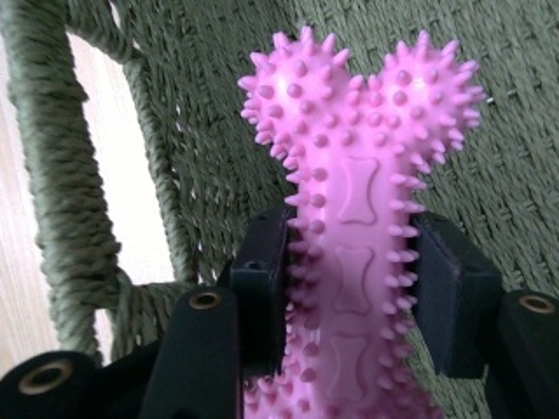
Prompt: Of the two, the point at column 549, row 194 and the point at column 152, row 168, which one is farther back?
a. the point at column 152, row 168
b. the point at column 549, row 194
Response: b

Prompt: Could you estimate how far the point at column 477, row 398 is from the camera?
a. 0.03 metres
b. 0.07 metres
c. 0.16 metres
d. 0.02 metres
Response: c

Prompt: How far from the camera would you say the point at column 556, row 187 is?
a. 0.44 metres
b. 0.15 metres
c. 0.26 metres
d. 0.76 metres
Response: b

